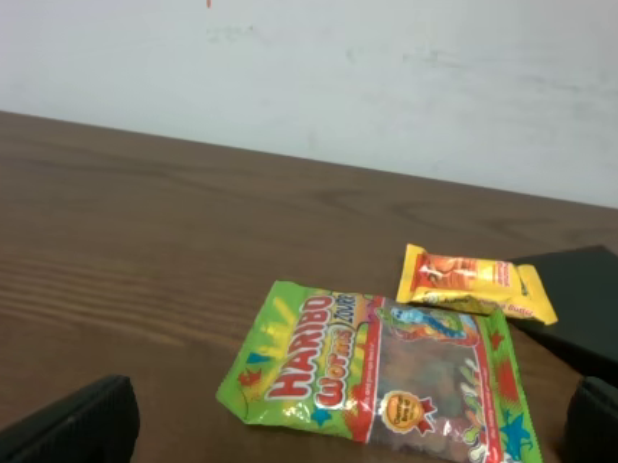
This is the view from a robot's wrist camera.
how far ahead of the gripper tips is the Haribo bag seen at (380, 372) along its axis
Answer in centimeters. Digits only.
15.6
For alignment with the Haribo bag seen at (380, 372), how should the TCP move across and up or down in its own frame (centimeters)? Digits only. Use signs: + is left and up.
(-2.0, -13.5)
